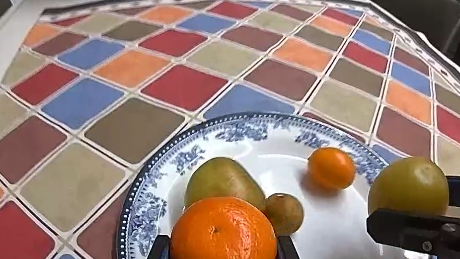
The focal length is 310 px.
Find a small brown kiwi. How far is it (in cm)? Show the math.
Position in the image: (286, 210)
Edges: (274, 194), (296, 231)
Size in pixels = sqrt((296 - 274)^2 + (231 - 194)^2) = 43 px
True size ≈ 2.8 cm
Depth = focal length * true size / size in pixels = 310 * 2.8 / 43 = 20.2 cm
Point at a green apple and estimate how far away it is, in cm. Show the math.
Position in the image: (220, 178)
Edges: (187, 182), (257, 183)
Size in pixels = sqrt((257 - 187)^2 + (183 - 182)^2) = 70 px
True size ≈ 4.1 cm
Depth = focal length * true size / size in pixels = 310 * 4.1 / 70 = 18.2 cm
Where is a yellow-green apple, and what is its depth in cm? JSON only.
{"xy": [408, 185], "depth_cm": 13.6}
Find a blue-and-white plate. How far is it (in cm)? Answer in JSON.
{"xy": [145, 206], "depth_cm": 19.6}
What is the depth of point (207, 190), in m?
0.171
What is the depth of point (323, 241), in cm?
19.7
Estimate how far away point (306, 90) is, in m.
0.317
